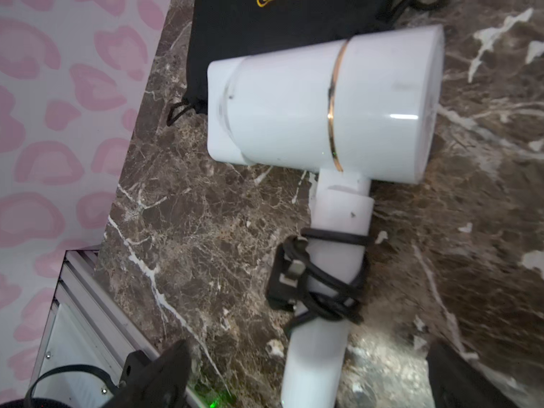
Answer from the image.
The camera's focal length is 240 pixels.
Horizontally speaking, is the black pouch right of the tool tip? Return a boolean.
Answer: false
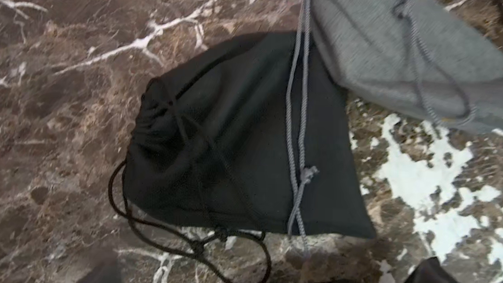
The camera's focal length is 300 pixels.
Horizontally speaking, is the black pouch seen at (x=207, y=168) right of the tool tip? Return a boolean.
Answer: false
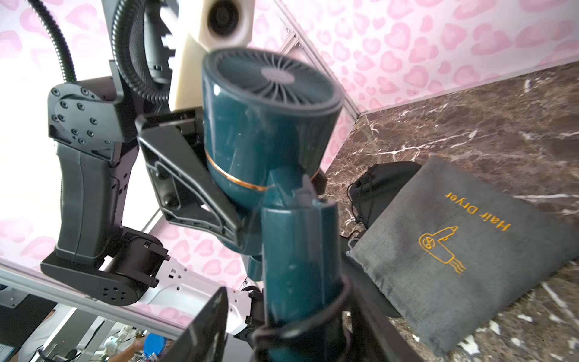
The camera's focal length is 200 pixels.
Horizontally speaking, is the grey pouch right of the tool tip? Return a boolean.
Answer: true
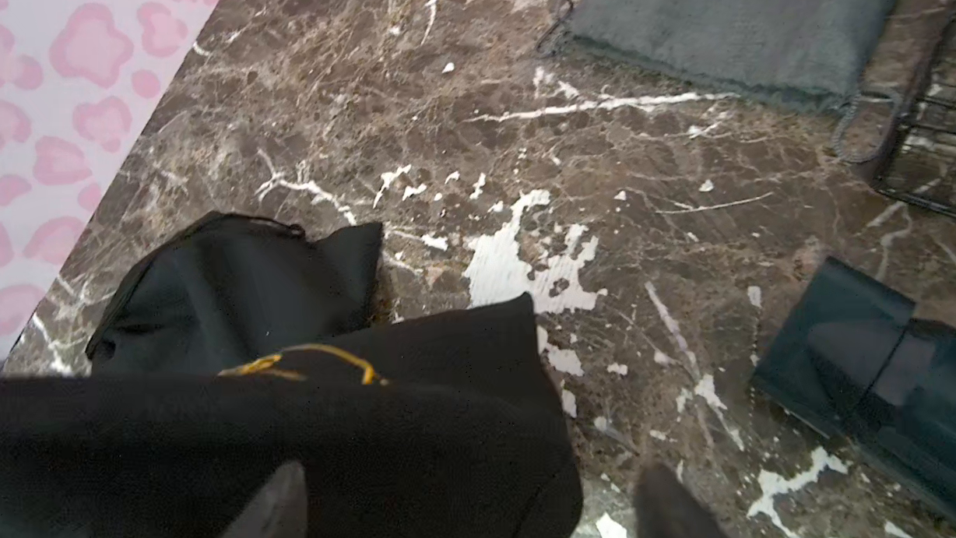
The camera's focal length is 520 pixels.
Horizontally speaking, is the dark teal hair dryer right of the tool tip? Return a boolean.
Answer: true
